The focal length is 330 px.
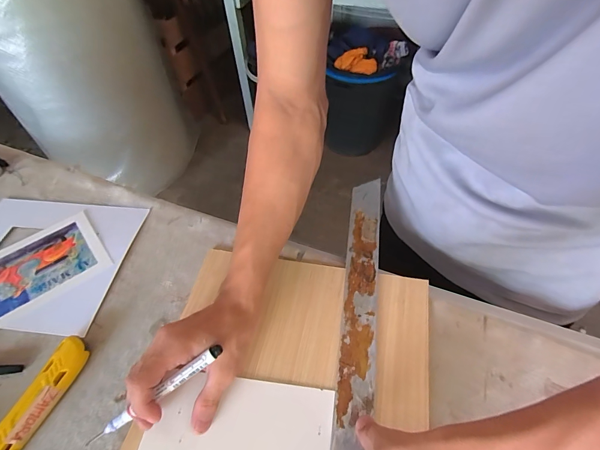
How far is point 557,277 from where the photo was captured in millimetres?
355

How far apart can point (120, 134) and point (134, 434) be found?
1.39 m

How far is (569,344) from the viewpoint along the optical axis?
12.89 inches

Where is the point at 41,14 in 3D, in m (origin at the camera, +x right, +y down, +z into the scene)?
(-0.811, -0.655, 1.115)

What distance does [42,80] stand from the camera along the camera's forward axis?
1164mm

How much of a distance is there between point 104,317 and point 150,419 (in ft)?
0.54

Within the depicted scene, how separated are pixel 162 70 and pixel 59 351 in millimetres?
1520

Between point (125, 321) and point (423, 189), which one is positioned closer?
point (125, 321)

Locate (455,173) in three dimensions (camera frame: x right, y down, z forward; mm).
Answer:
(172, -56, 370)

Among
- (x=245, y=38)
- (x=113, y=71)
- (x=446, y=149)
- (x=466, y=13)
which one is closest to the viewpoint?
(x=466, y=13)

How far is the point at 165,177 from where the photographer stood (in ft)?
5.41

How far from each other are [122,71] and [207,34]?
2.272 feet

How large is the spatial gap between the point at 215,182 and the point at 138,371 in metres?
1.58

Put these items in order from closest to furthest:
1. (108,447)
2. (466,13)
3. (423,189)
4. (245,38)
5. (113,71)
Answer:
1. (466,13)
2. (108,447)
3. (423,189)
4. (113,71)
5. (245,38)

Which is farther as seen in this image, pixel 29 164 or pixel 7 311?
pixel 29 164

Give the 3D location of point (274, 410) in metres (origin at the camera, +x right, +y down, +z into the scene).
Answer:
(-0.024, 0.177, 0.305)

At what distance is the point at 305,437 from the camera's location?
28.8 cm

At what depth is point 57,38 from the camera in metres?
1.17

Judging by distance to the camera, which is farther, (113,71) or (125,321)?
(113,71)

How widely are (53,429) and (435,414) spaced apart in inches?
14.11

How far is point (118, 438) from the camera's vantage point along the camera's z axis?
0.985ft

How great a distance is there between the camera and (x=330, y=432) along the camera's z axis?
286 millimetres

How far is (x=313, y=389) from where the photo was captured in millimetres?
312
